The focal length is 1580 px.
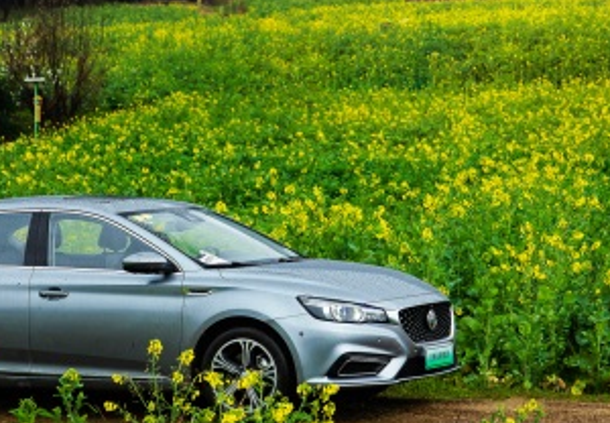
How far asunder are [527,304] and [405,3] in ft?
199

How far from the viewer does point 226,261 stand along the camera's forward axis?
12348mm

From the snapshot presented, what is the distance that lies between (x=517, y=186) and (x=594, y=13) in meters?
32.8

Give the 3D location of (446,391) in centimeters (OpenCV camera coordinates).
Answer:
(119, 152, 1340)

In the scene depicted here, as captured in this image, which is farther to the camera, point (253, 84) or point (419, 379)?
point (253, 84)

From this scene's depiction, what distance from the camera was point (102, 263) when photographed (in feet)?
40.7

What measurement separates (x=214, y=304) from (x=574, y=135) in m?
15.5

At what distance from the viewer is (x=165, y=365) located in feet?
39.2

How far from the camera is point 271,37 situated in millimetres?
54638

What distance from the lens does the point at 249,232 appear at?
13.5 meters

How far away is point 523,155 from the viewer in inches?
993

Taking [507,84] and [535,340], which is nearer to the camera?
[535,340]

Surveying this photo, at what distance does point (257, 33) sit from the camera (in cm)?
5683

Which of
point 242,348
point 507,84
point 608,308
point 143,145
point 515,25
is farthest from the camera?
point 515,25

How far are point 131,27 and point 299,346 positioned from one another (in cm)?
5569

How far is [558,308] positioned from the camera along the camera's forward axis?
13955 mm

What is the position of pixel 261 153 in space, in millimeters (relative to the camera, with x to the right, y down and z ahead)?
(-760, -1011, 27596)

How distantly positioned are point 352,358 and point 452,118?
20.8m

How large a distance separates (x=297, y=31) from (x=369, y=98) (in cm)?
1774

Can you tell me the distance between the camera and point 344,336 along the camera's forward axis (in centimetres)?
1140

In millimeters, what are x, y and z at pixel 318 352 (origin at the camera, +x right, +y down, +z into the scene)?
(96, 1008, 11359)

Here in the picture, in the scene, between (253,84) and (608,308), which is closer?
(608,308)

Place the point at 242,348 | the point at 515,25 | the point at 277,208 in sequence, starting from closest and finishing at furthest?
1. the point at 242,348
2. the point at 277,208
3. the point at 515,25
